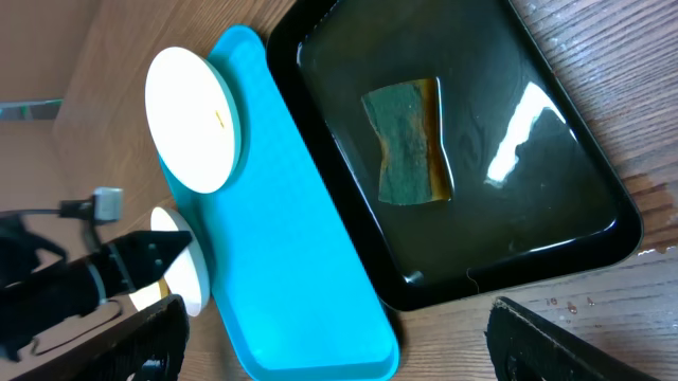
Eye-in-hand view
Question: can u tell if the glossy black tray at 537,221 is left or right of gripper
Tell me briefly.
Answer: Going by the photo, right.

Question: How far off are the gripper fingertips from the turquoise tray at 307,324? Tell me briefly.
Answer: Something like 13.7 inches.

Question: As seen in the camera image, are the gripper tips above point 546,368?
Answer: Yes.

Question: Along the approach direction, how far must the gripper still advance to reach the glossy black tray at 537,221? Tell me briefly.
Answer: 5.3 inches or so.

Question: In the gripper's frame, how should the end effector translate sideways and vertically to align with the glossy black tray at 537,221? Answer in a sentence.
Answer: Go 5.5 inches to the right and 1.9 inches down.

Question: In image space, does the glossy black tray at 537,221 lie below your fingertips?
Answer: No.

